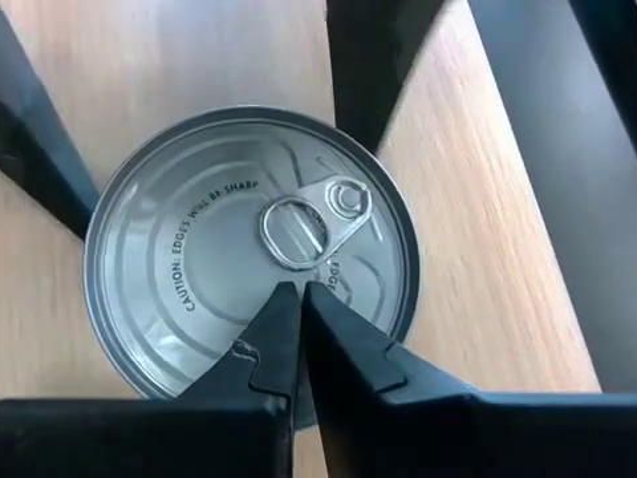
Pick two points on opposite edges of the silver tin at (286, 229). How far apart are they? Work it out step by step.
True size ≈ 8.2 cm
Edges: (84, 281), (403, 200)
Apparent size = sqrt((403 - 84)^2 + (281 - 200)^2) = 329 px
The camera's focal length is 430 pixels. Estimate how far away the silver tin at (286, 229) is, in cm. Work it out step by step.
Distance from the camera = focal length * true size / apparent size = 430 * 8.2 / 329 = 10.7 cm
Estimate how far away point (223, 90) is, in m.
0.153
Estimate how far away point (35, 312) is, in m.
0.128
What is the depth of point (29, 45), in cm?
15.2
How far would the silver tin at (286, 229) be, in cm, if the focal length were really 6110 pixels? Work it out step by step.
Distance from the camera = focal length * true size / apparent size = 6110 * 8.2 / 329 = 152.3 cm
